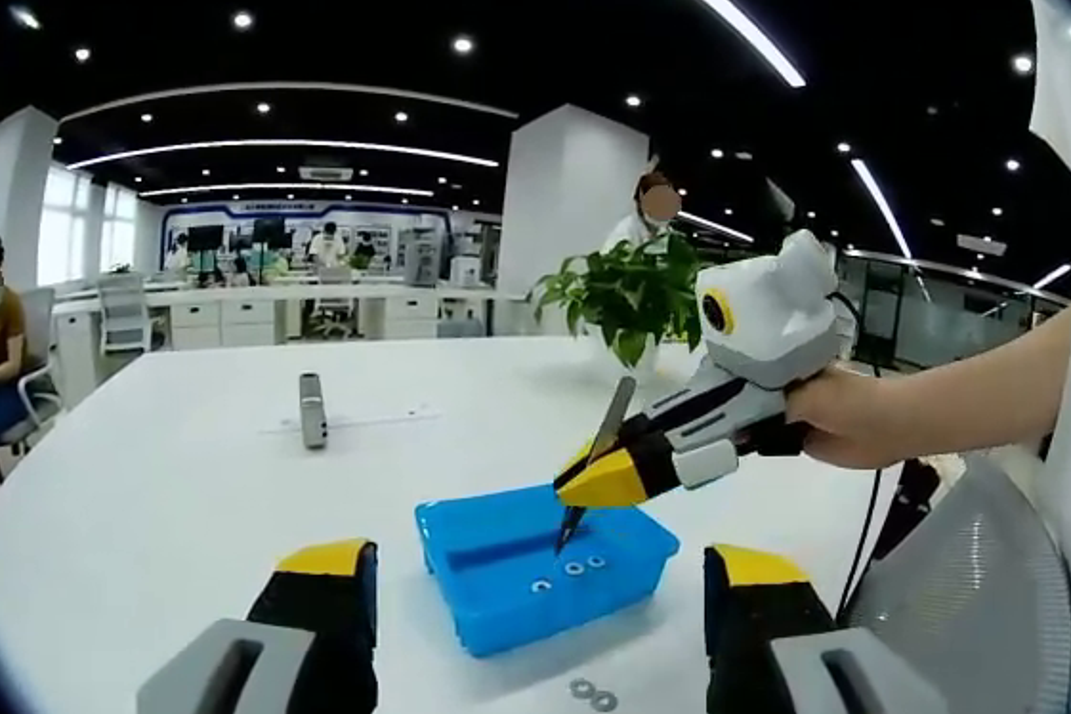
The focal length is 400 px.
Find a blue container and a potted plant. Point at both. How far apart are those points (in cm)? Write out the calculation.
Blue container: pixel (508, 606), depth ≈ 19.6 cm
Potted plant: pixel (630, 291), depth ≈ 72.0 cm
Offset across the image ≈ 30.9 cm
Depth offset = 72.0 - 19.6 = 52.4 cm
Distance = sqrt(offset across the image^2 + depth offset^2) = sqrt(30.9^2 + 52.4^2) = 60.8 cm
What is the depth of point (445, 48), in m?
2.40
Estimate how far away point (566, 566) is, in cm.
29.2
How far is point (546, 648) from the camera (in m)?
0.21
